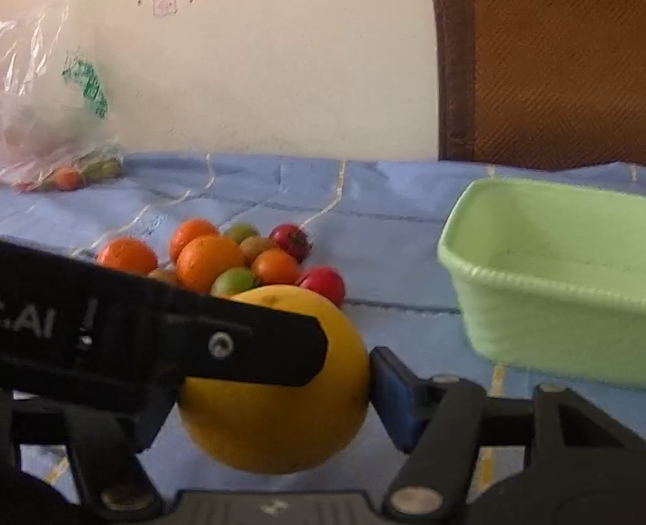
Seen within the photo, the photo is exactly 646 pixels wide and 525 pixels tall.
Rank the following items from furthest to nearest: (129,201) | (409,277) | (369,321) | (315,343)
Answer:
(129,201) → (409,277) → (369,321) → (315,343)

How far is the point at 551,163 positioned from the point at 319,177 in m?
0.238

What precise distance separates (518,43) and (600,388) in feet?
1.064

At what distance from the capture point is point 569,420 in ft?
0.262

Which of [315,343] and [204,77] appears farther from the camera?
[204,77]

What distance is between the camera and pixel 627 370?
0.592 ft

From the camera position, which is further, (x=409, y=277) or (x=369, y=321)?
(x=409, y=277)

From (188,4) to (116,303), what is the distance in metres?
0.536

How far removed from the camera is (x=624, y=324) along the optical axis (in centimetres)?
16.6

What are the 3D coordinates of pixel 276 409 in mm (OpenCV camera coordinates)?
(-10, 34, 108)

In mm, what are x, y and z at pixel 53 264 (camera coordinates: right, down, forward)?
(-38, 1, 62)

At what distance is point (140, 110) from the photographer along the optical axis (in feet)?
1.890

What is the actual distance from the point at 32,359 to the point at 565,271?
0.323 m

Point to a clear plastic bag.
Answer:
(19, 114)

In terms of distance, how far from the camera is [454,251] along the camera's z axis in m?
0.247

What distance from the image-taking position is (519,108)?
1.373 ft

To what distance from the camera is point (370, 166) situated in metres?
0.498

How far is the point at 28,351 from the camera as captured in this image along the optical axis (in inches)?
2.36
